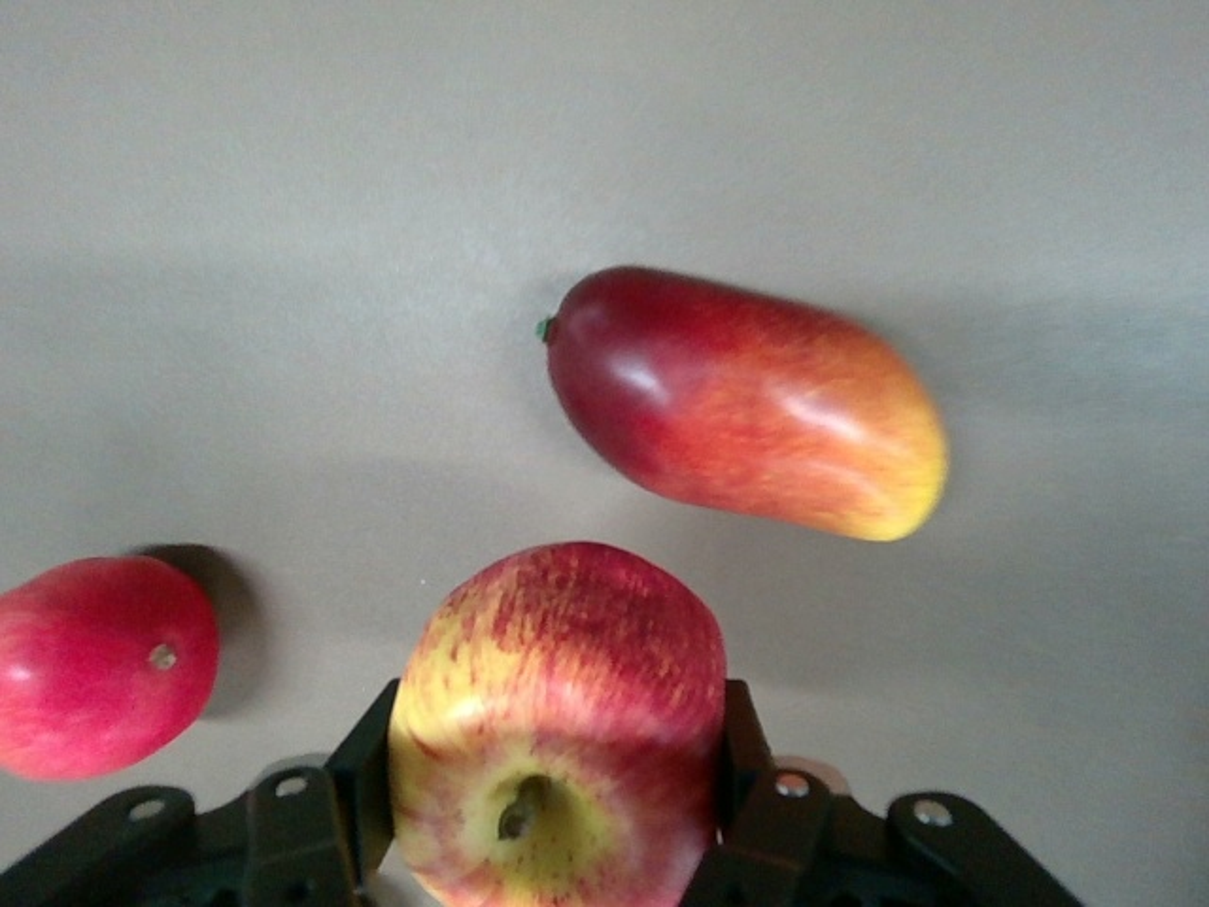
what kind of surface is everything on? a plain, smooth grey surface
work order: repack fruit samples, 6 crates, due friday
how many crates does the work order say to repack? it says 6 crates.
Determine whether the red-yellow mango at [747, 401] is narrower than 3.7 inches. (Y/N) Y.
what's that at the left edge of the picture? it's a smooth pinkish-red fruit, partly cut off by the edge.
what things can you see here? there's a mango, an apple held in a black gripper, and a pinkish-red fruit.
